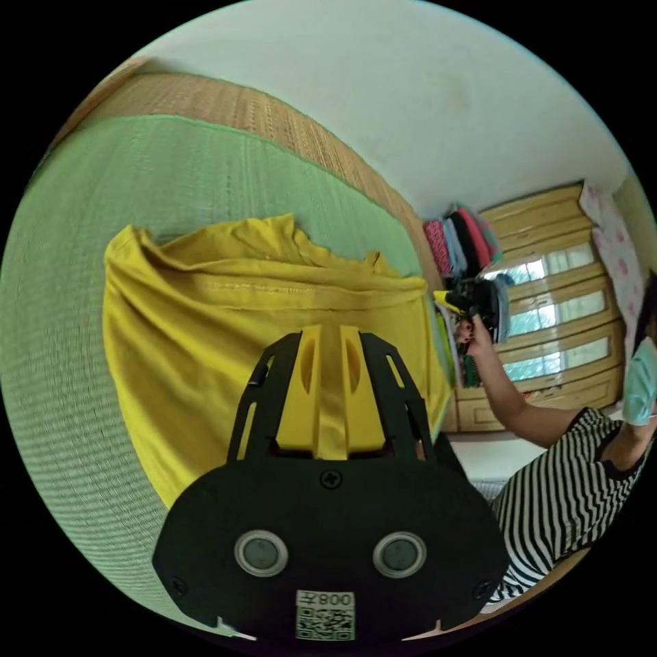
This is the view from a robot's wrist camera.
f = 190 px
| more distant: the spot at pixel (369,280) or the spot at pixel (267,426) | The spot at pixel (369,280) |
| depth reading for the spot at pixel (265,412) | 0.070 meters |
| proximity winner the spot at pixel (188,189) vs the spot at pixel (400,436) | The spot at pixel (400,436) |
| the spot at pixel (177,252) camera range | 0.114 meters |
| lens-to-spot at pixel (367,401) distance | 0.076 meters |
